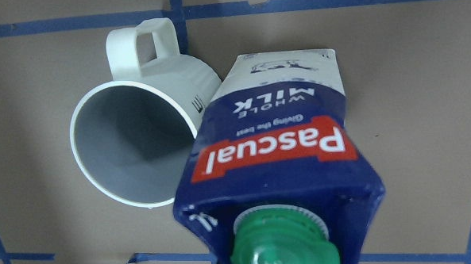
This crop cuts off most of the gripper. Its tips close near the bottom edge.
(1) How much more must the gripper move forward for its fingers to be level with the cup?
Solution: 13.2 centimeters
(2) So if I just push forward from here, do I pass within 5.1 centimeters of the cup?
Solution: No
